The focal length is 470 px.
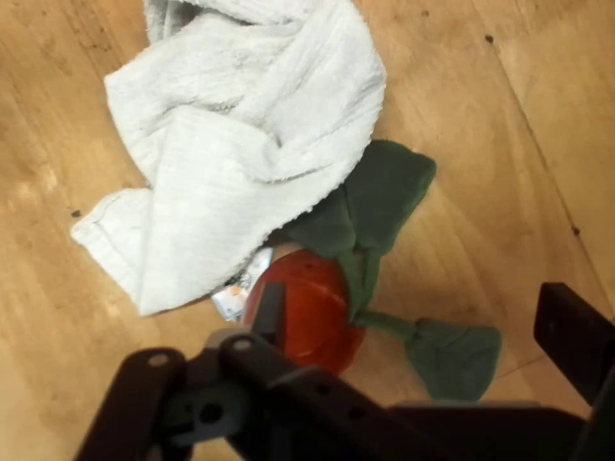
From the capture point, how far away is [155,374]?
0.336 ft

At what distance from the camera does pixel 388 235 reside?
0.280 m

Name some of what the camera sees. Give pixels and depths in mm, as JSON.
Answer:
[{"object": "white cloth", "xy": [252, 146], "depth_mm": 272}]

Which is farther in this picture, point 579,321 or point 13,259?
point 13,259

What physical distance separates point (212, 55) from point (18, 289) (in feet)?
0.662

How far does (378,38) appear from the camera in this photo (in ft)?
1.032

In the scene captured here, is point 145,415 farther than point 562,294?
No

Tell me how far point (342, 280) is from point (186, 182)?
10.8 centimetres

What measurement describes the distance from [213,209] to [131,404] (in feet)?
0.616

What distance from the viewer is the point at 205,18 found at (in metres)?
0.278

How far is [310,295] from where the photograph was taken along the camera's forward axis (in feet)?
0.814

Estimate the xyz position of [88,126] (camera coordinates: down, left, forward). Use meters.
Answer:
(-0.069, 0.145, 0.318)

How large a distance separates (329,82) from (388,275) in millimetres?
134

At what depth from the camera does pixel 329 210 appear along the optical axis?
0.898ft

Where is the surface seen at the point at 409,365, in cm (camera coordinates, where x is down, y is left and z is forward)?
(9.2, -6.9, 31.8)

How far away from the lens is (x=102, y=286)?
319 millimetres

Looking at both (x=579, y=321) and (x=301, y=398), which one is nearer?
(x=301, y=398)

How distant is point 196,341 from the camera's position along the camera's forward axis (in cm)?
31.9
